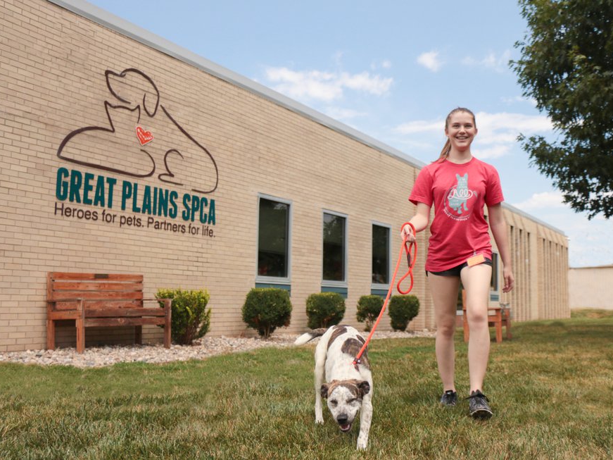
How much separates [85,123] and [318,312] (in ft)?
19.9

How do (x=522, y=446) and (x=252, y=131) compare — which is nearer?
(x=522, y=446)

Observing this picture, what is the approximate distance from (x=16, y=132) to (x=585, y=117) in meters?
10.1

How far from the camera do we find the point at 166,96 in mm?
10182

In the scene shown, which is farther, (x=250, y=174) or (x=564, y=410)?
(x=250, y=174)

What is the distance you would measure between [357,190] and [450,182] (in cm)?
1108

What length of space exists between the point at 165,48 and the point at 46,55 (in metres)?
2.35

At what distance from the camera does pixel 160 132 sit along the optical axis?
9.97 metres

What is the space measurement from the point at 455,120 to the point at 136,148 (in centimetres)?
678

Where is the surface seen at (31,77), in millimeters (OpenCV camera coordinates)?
(-3935, -2175, 8174)

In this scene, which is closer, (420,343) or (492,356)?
(492,356)

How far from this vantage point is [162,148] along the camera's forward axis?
32.7ft

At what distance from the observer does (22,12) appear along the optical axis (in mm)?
8122

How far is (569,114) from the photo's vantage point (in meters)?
11.5

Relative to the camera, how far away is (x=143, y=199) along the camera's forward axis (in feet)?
31.3

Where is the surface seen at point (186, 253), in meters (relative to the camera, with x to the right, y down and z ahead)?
(-2.17, 0.43, 10.25)

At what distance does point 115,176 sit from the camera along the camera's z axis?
359 inches

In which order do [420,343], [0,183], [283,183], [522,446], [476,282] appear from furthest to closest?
[283,183] → [420,343] → [0,183] → [476,282] → [522,446]

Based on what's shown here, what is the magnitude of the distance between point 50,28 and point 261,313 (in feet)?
19.4

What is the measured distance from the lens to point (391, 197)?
1653cm

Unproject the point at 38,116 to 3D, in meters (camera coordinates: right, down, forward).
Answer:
(-3.85, -1.63, 8.21)

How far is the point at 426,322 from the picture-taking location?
676 inches

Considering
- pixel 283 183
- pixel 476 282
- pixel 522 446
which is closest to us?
pixel 522 446
